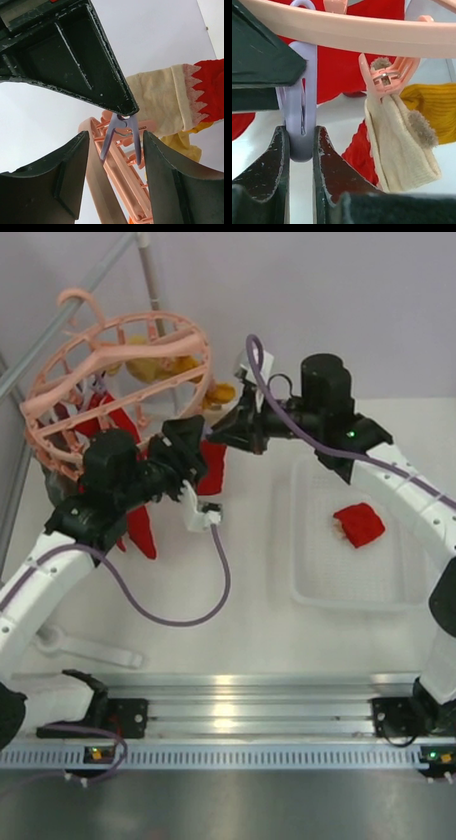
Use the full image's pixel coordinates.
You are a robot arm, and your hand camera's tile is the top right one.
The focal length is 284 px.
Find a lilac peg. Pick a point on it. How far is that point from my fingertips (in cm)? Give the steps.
Where the fingertips would meet: pixel (304, 134), depth ≈ 14.9 cm
Lilac peg: pixel (299, 104), depth ≈ 13.6 cm
Forward = object depth - fingertip depth = 13.6 - 14.9 = -1.3 cm
Right of the fingertips ≈ -0.2 cm
Down from the fingertips ≈ -1.6 cm
Straight-line distance = √(forward² + right² + down²) = √((-1.3)² + (-0.2)² + (-1.6)²) = 2.1 cm
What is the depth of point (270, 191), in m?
0.071
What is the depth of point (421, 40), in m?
0.113
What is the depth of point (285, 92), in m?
0.133
